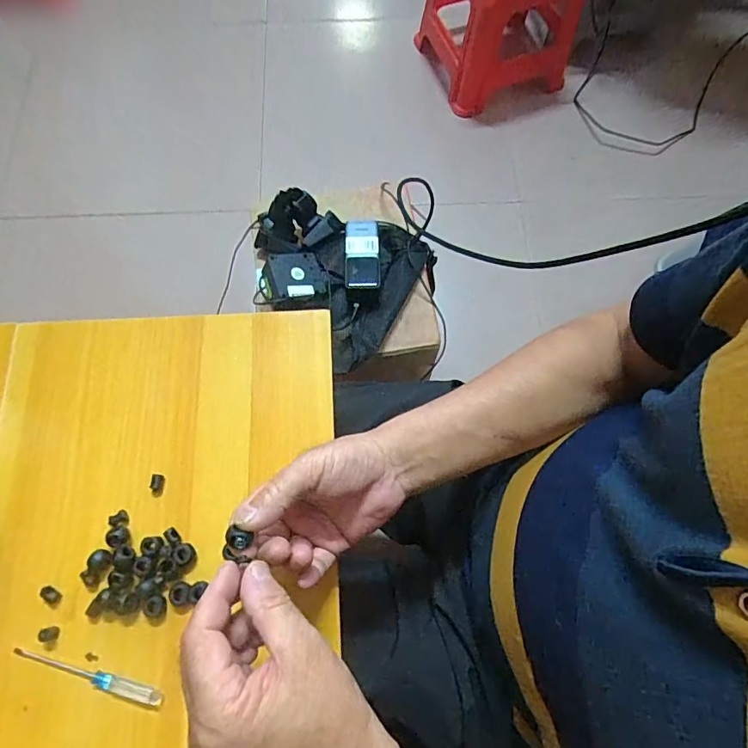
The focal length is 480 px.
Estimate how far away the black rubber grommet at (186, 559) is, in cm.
39.5
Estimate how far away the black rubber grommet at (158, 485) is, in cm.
42.1
